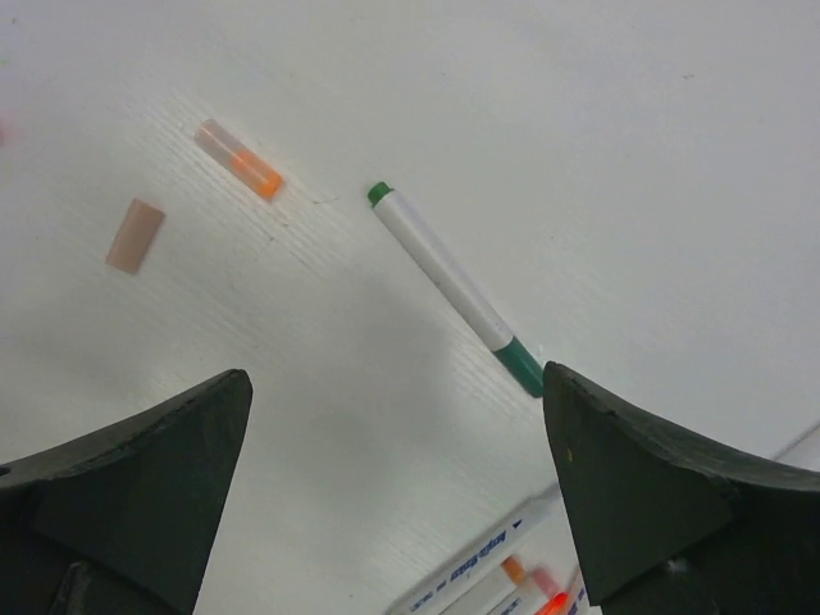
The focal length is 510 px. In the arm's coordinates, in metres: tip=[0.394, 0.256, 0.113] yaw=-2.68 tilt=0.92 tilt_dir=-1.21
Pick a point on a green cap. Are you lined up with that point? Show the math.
Green cap: pixel (514, 355)
Spot straight below the gripper: (379, 360)
Offset right in the picture ≈ 0.061 m
Offset up in the picture ≈ 0.001 m
Picture right, in the arm's axes = (cos(yaw), sin(yaw)) = (cos(-2.68), sin(-2.68)) = (-0.895, -0.445)
Picture up, in the arm's axes = (-sin(yaw), cos(yaw)) = (0.445, -0.895)
Move = offset right · picture right + offset up · picture up = 0.061 · (-0.895, -0.445) + 0.001 · (0.445, -0.895) = (-0.054, -0.028) m
New position = tip + move = (0.394, 0.256) + (-0.054, -0.028) = (0.340, 0.228) m
Distance to move = √((-0.054)² + (-0.028)²) = 0.061 m
Lined up (within 0.02 m)? 0.061 ≥ 0.02, so no
